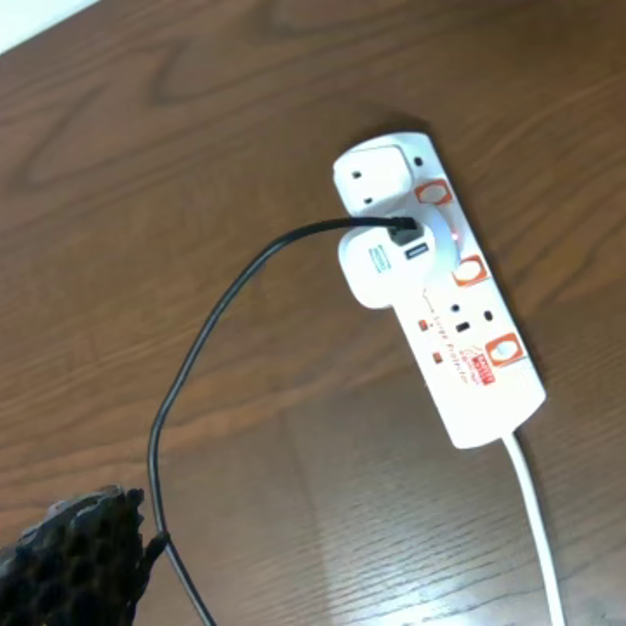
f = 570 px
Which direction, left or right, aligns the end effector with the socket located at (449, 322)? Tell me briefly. For the socket located at (449, 322), it's right.
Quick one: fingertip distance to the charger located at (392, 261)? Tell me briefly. Around 9.6 inches, I'd say.
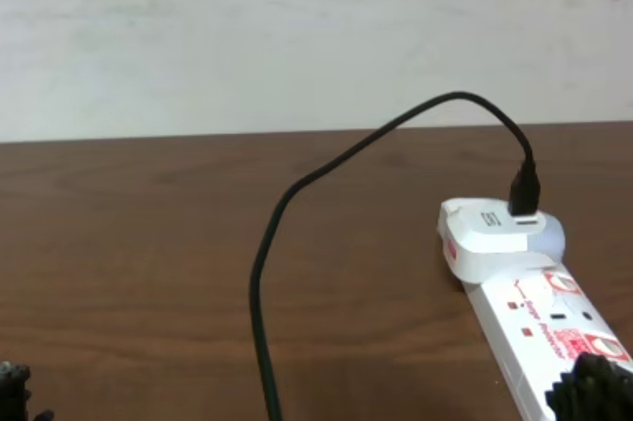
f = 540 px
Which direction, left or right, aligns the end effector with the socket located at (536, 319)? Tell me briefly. For the socket located at (536, 319), it's right.
